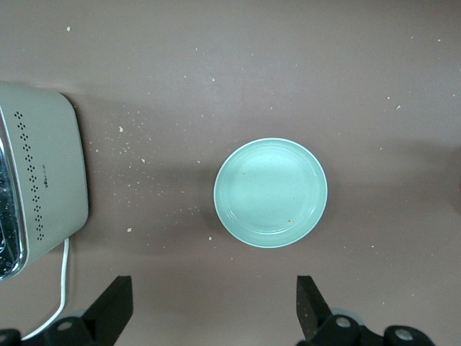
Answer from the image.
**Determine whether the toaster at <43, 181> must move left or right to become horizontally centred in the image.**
right

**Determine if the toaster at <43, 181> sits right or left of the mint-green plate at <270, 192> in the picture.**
left

